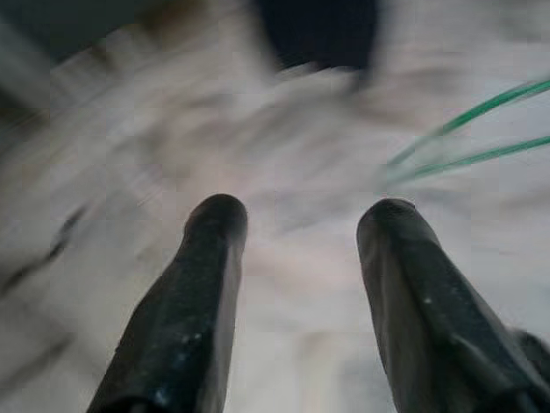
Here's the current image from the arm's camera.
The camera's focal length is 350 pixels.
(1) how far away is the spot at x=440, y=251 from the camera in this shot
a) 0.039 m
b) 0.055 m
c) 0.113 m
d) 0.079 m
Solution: d
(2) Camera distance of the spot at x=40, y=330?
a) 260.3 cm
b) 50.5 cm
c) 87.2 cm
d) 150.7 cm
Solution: c
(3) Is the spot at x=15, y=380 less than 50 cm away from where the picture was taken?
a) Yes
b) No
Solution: b
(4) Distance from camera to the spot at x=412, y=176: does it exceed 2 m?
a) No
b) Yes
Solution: a
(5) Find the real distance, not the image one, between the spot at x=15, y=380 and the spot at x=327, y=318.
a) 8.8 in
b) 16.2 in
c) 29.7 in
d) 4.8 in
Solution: c
